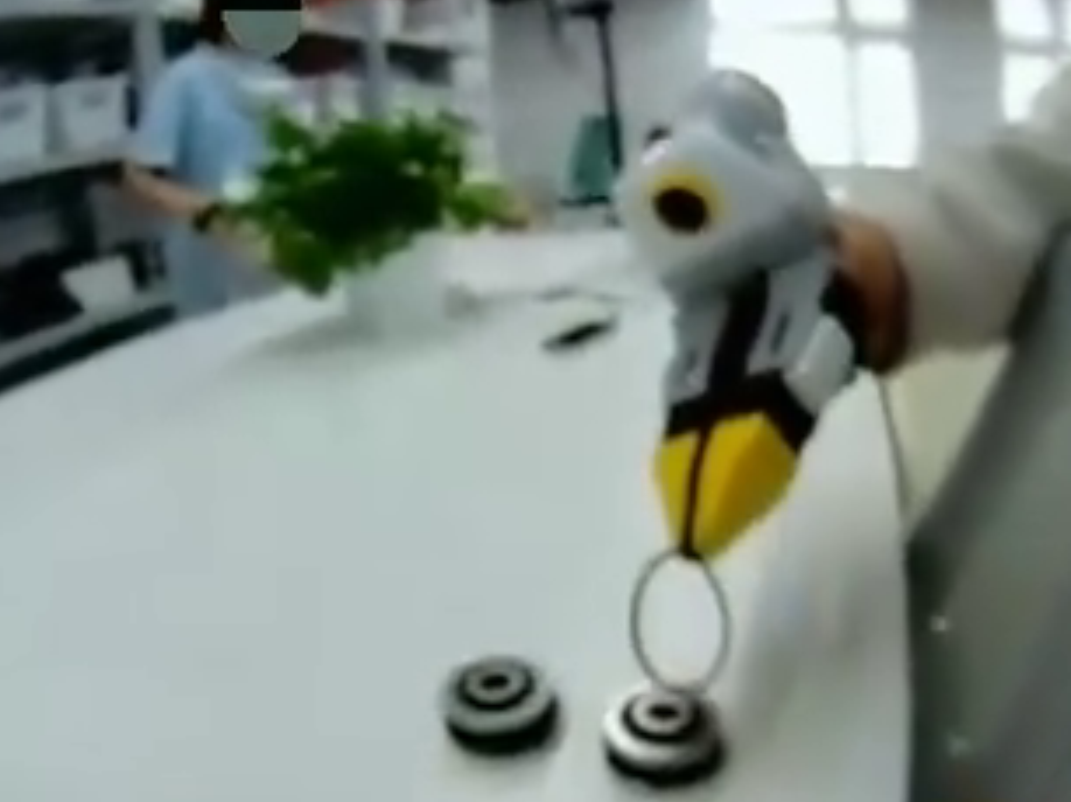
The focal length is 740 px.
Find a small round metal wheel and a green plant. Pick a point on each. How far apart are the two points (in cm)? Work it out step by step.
Small round metal wheel: at (498, 702), depth ≈ 26.5 cm
Green plant: at (351, 194), depth ≈ 85.3 cm
Offset in the image plane ≈ 48.1 cm
Depth offset = 85.3 − 26.5 = 58.8 cm
Distance = √(offset in the image plane² + depth offset²) = √(48.1² + 58.8²) = 76.0 cm
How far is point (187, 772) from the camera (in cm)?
26.4
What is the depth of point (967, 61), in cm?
351.8
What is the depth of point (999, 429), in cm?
32.4
